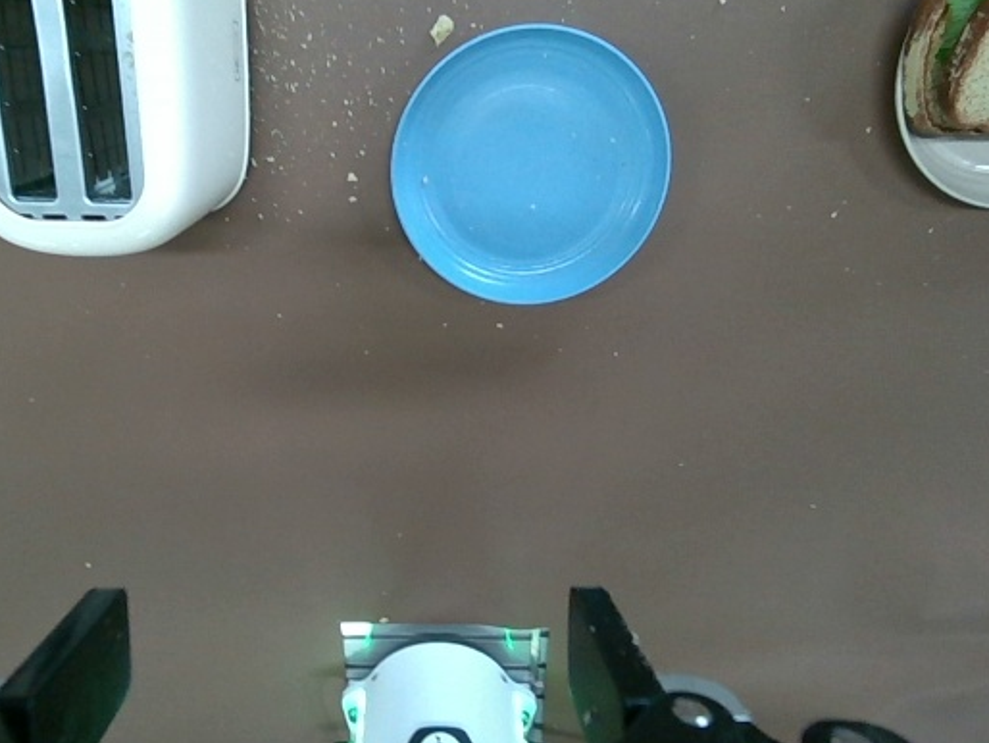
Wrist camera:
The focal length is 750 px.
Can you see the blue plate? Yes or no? Yes.
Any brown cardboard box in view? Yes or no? No.
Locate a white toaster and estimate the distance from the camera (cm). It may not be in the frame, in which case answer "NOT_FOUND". 81,41, 40 centimetres
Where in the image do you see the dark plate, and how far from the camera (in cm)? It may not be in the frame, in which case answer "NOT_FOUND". NOT_FOUND
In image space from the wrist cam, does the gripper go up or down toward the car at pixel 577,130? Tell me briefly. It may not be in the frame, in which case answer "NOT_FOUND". NOT_FOUND
